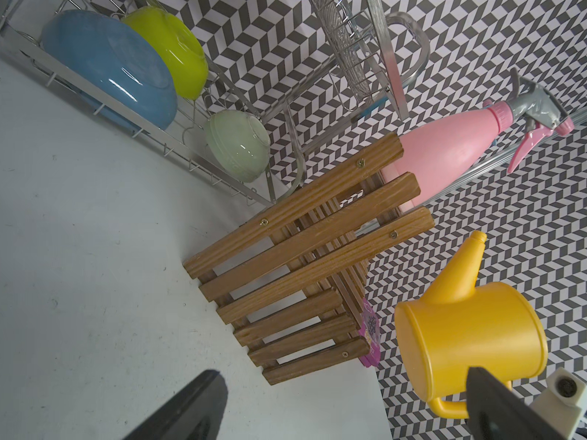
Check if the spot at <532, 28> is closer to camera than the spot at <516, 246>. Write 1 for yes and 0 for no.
1
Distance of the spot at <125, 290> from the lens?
27.5 cm
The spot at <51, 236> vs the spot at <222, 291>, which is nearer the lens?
the spot at <51, 236>
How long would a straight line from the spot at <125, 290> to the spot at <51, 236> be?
7.4 cm
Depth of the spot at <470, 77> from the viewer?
58.3 cm
